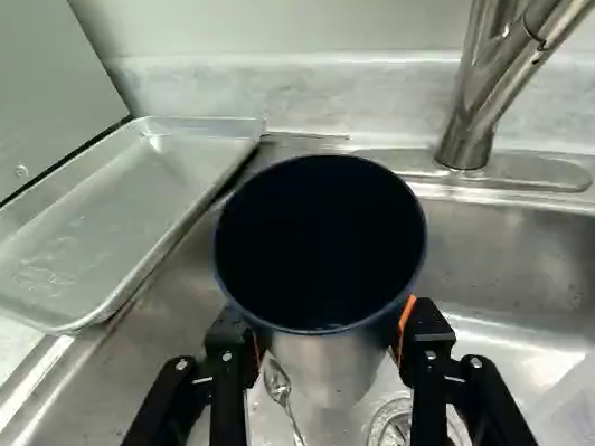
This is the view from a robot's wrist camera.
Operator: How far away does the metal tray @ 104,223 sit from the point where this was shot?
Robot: 0.323 meters
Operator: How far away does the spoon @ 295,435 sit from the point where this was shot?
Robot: 0.318 meters
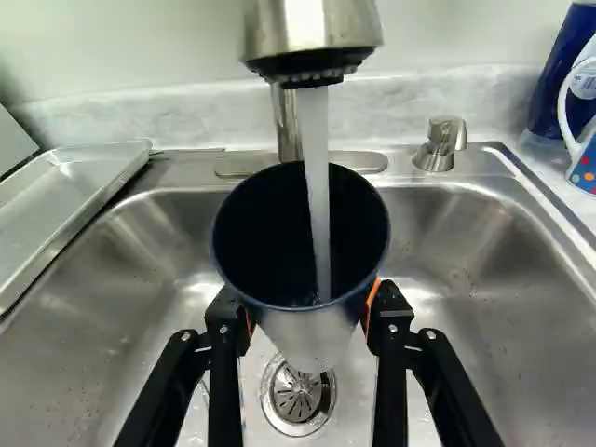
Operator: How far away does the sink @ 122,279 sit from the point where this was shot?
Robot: 0.319 meters
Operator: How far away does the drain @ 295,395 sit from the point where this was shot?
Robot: 0.337 meters
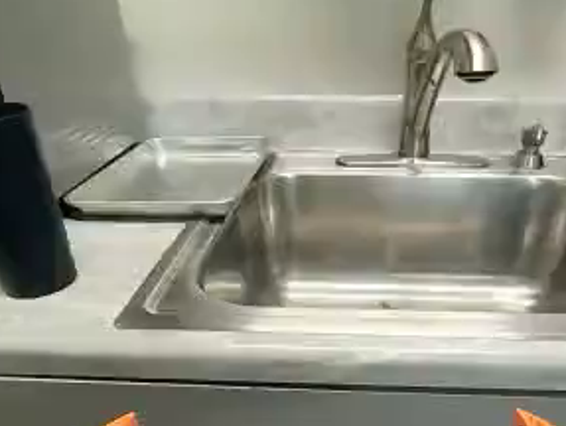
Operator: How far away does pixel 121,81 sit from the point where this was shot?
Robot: 0.862 meters
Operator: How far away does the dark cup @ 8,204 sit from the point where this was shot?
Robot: 0.458 meters
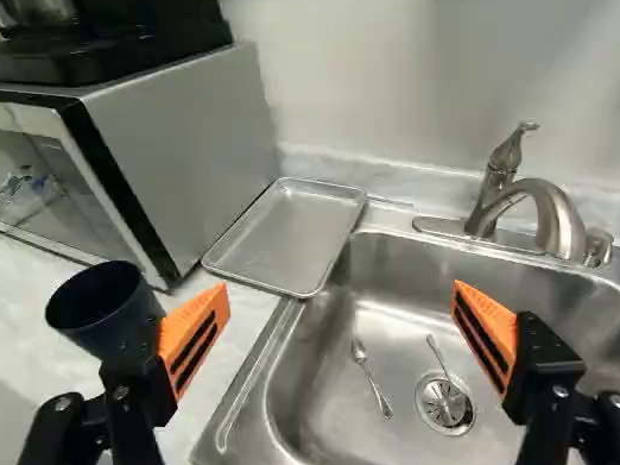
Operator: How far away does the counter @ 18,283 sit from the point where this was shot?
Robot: 0.575 meters
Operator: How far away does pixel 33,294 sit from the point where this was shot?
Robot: 0.555 meters
